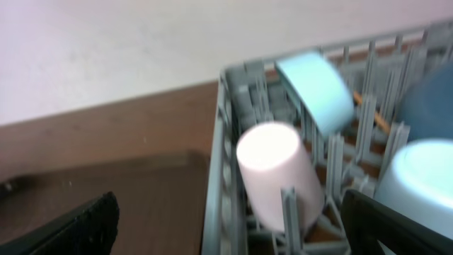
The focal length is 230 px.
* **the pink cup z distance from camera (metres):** 0.180
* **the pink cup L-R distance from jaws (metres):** right 0.040
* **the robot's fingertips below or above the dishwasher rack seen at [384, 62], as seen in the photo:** below
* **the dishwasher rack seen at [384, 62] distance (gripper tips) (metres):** 0.399
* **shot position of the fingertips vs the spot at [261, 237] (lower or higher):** higher
